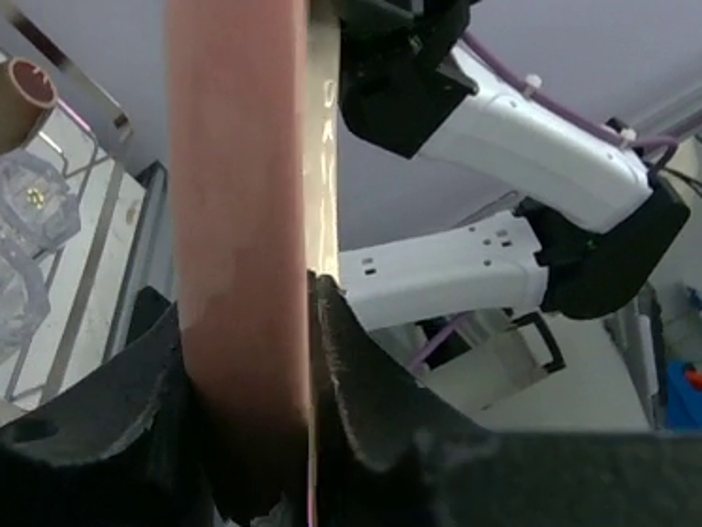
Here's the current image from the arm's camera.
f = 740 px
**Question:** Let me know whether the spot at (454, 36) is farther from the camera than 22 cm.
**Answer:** Yes.

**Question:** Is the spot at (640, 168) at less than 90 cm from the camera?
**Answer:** Yes.

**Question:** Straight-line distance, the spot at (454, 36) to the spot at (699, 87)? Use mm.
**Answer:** I'd say 564 mm.

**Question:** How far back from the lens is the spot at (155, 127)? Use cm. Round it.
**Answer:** The camera is 79 cm from the spot at (155, 127).

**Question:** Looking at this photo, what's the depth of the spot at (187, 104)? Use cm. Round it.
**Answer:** It's about 9 cm away.

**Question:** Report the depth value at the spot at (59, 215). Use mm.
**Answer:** 442 mm.

